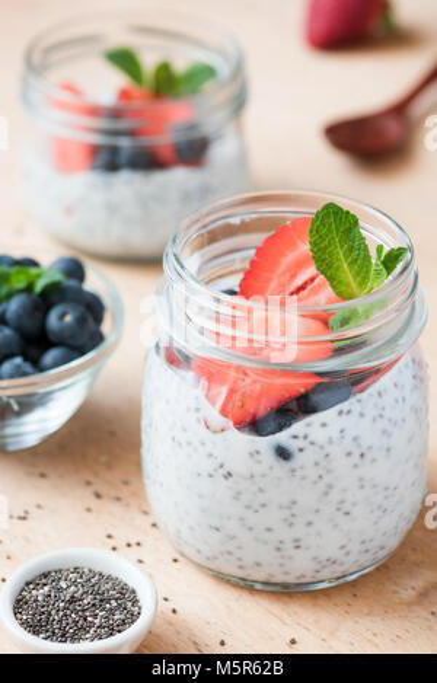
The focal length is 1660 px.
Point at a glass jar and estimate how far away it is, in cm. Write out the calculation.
Location: (297, 443)
Endpoints: (257, 195), (303, 589)
Size in the image = sqrt((303 - 257)**2 + (589 - 195)**2) = 397 px
Physical size ~ 11.3 cm
Distance from the camera = focal length * physical size / size in the image = 1660 * 11.3 / 397 = 47.2 cm
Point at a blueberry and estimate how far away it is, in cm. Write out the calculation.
Location: (325, 396)
Endpoints: (299, 407), (350, 385)
Size in the image = sqrt((350 - 299)**2 + (407 - 385)**2) = 56 px
Physical size ~ 1.5 cm
Distance from the camera = focal length * physical size / size in the image = 1660 * 1.5 / 56 = 44.5 cm
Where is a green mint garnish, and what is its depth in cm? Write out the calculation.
Location: (348, 261)
Endpoints: (328, 204), (369, 316)
Size in the image = sqrt((369 - 328)**2 + (316 - 204)**2) = 119 px
Physical size ~ 3.4 cm
Distance from the camera = focal length * physical size / size in the image = 1660 * 3.4 / 119 = 47.4 cm
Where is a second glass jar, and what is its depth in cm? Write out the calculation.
Location: (128, 139)
Endpoints: (82, 249), (175, 13)
Size in the image = sqrt((175 - 82)**2 + (249 - 13)**2) = 254 px
Physical size ~ 10.0 cm
Distance from the camera = focal length * physical size / size in the image = 1660 * 10.0 / 254 = 65.4 cm
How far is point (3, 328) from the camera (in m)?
0.546
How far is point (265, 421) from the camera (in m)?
0.460
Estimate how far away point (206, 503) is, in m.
0.479
